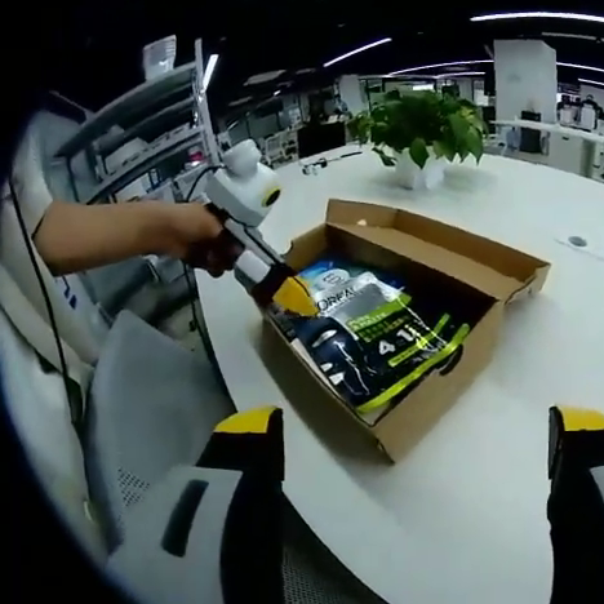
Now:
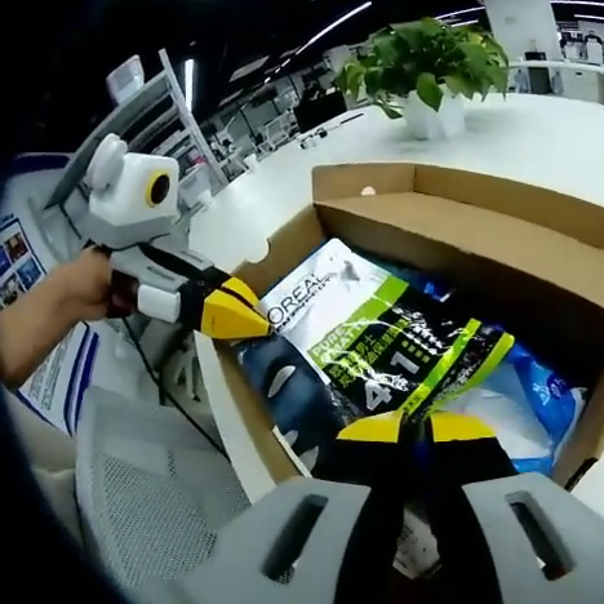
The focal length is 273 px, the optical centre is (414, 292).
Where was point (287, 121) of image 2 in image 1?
[286, 139]
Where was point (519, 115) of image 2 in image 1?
[489, 177]
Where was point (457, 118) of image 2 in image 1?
[437, 174]
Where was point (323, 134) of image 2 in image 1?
[323, 164]
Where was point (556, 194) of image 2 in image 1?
[487, 240]
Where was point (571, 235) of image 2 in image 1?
[493, 268]
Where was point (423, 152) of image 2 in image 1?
[406, 199]
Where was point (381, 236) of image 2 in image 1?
[370, 250]
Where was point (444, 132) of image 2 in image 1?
[426, 184]
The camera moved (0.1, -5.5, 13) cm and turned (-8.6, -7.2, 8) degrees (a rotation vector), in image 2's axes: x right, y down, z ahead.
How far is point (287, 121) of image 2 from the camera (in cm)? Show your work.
Match in image 1: (286, 139)
Lens distortion: too large to triangulate
Depth by eye ≈ 412.4 cm
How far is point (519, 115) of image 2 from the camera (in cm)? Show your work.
Match in image 1: (489, 177)
Lens distortion: too large to triangulate
Depth by eye ≈ 56.3 cm
